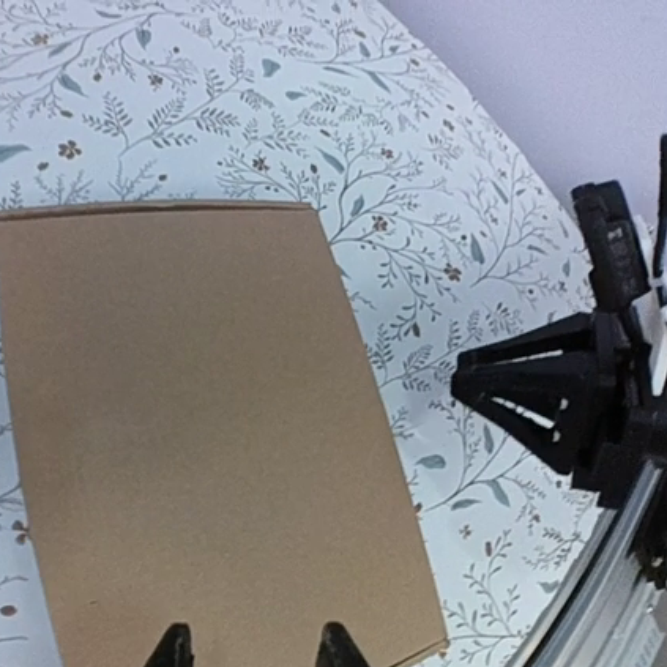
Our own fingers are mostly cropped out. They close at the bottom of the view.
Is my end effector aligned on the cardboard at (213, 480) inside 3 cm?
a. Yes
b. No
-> b.
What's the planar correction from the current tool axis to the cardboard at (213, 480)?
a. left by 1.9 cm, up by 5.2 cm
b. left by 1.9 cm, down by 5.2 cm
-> b.
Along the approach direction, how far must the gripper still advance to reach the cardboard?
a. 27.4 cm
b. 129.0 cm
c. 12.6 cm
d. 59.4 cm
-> c.
